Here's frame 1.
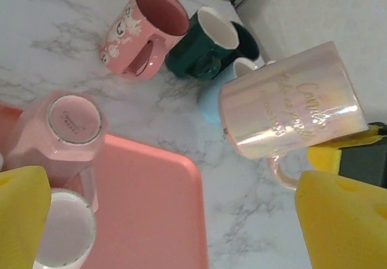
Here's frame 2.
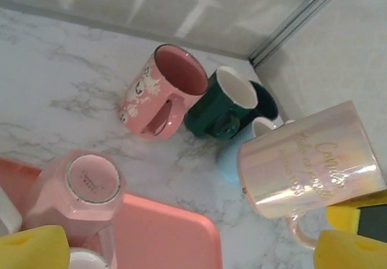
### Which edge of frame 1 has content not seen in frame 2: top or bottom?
Bottom

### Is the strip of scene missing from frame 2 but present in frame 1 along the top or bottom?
Bottom

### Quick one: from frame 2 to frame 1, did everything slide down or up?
Up

